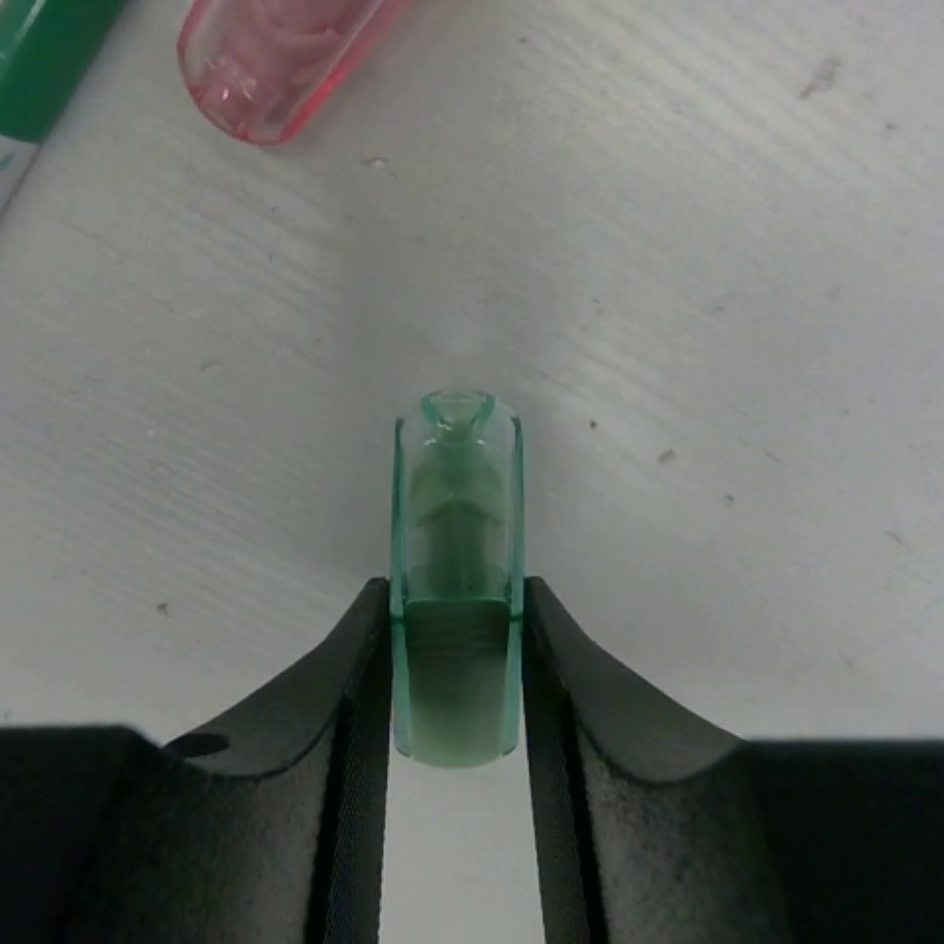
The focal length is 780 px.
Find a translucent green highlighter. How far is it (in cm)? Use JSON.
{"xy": [459, 561], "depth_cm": 13.3}
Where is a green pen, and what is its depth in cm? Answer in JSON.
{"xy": [30, 59], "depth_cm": 11.5}
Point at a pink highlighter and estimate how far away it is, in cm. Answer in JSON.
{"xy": [262, 59], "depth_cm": 11.5}
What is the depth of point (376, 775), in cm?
10.2
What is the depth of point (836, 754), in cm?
3.4
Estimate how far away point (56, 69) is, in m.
0.116
